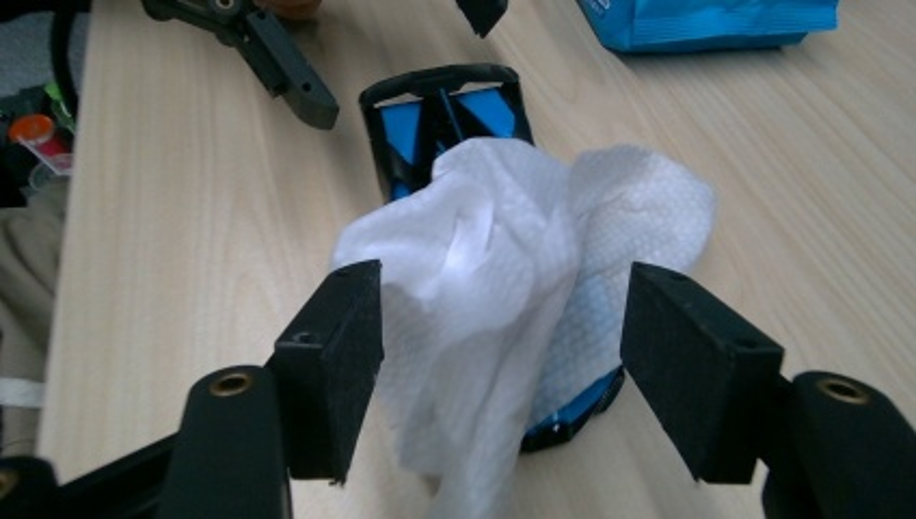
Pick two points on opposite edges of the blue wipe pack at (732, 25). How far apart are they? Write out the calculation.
Physical size ≈ 12.1 cm
Opposite edges: (593, 25), (834, 25)
Size in the image = 834 − 593 = 241 px
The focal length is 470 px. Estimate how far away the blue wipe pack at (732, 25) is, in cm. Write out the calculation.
Depth = focal length × physical size ÷ size in the image = 470 × 12.1 ÷ 241 = 23.6 cm
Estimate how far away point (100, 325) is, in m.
0.171
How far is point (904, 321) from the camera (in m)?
0.180
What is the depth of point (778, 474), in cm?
6.4
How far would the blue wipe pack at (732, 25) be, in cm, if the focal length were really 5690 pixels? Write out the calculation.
Depth = focal length × physical size ÷ size in the image = 5690 × 12.1 ÷ 241 = 285.7 cm
